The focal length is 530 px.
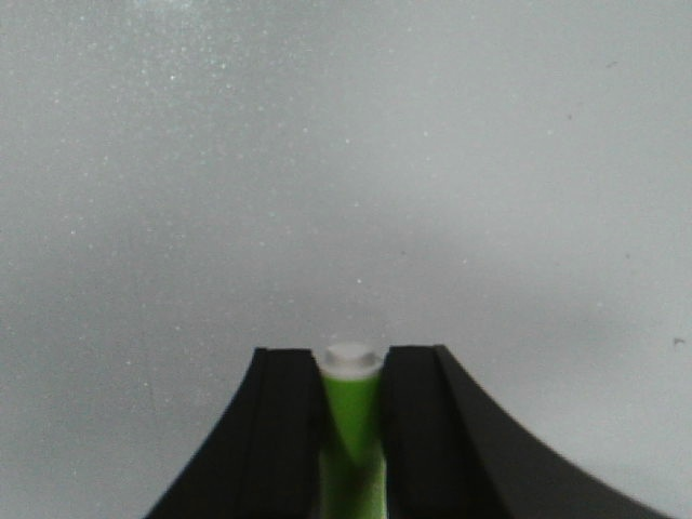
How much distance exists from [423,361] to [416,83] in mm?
71

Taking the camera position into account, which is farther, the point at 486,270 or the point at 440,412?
the point at 486,270

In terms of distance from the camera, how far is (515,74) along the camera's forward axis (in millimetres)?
135

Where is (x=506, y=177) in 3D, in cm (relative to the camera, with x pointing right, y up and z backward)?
(4.2, 1.8, -13.8)

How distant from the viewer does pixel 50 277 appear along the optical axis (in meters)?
0.140

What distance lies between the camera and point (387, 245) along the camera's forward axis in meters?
0.139

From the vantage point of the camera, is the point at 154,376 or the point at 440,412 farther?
the point at 154,376

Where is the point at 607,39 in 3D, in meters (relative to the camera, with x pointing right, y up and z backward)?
(0.066, 0.052, -0.134)

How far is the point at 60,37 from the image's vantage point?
0.441 ft

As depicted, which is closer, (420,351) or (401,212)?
(420,351)

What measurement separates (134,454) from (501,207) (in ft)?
0.385

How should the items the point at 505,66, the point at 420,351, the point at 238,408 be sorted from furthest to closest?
1. the point at 505,66
2. the point at 420,351
3. the point at 238,408

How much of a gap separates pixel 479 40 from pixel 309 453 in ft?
0.346

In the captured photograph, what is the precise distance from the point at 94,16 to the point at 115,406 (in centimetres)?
10.0

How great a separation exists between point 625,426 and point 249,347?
102 millimetres

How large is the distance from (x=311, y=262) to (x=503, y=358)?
57mm

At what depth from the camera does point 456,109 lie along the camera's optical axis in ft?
0.447

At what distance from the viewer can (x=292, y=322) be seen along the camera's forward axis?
14.0cm

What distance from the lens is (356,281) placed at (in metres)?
0.139

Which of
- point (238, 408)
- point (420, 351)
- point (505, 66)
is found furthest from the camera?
point (505, 66)

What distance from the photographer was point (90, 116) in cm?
13.6

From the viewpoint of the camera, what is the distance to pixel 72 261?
0.457ft

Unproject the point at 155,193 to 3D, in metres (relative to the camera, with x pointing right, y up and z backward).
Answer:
(-0.048, 0.014, -0.138)
